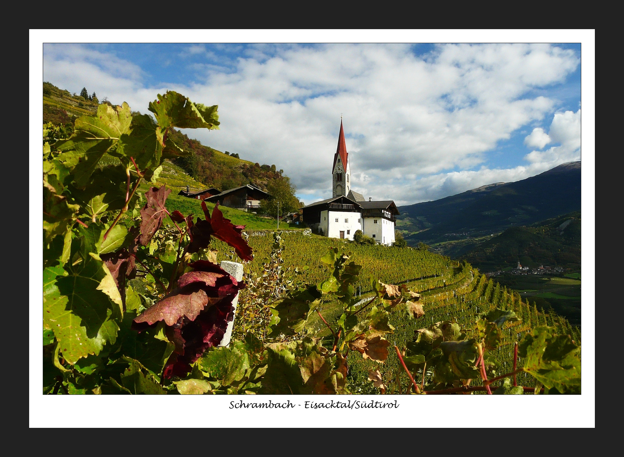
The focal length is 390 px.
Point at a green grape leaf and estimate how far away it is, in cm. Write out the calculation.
Pixel: (79, 309)
Edge pixels: (75, 265), (83, 356)
Span in pixels = sqrt((83 - 75)^2 + (356 - 265)^2) = 91 px
True span: about 12.0 cm
Distance from the camera = focal length * true span / span in pixels = 390 * 12.0 / 91 = 51.4 cm
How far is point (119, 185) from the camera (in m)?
0.513
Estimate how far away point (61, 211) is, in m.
0.505
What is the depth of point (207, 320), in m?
0.513
